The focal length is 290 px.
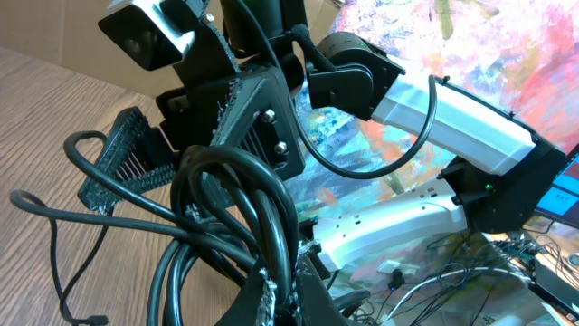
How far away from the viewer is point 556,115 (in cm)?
109.3

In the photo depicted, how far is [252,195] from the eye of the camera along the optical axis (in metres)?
0.087

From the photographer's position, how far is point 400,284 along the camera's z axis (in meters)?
1.584

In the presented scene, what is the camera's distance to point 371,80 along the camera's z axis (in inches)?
9.89

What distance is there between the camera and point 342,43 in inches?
10.41

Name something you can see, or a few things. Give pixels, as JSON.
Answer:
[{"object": "cables", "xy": [245, 211]}]

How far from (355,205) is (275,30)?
1060 mm

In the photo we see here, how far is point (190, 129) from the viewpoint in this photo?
0.760ft

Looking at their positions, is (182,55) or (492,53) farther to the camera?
(492,53)

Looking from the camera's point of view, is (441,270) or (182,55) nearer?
(182,55)

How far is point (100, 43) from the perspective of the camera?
0.730m

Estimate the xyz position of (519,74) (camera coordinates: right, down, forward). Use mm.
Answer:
(762, -295, 966)

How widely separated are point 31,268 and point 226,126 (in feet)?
1.388

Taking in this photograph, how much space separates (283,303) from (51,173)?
59.5 centimetres

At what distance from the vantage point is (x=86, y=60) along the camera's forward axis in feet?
2.458

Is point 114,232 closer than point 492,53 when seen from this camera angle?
Yes

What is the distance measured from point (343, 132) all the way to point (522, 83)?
0.631 metres

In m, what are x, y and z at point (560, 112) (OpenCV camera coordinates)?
(1.011, -0.190, 1.090)
